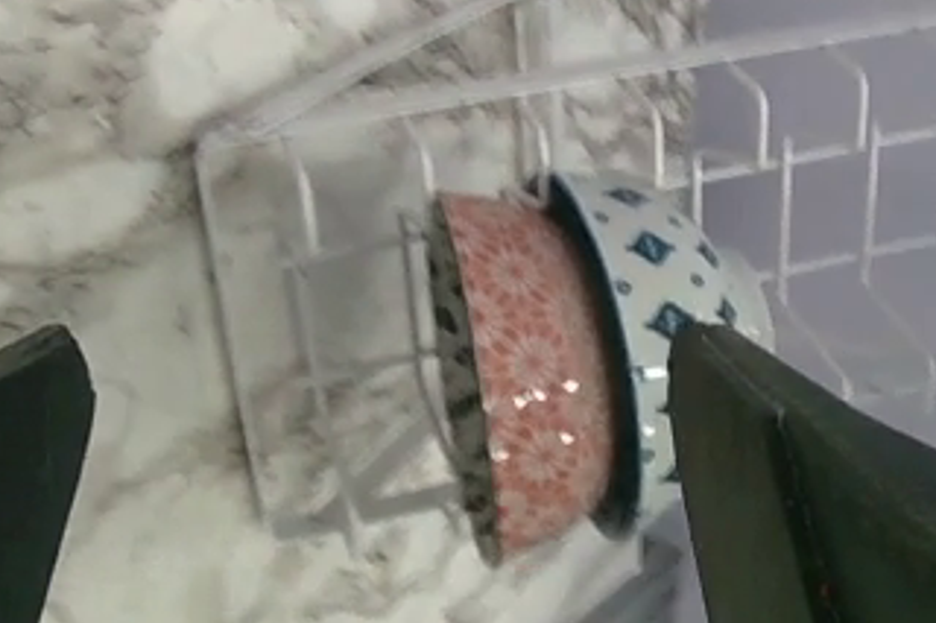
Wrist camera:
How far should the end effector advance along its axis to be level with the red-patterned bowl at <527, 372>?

It's 8.0cm.

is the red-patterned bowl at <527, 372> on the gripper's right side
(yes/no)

Yes

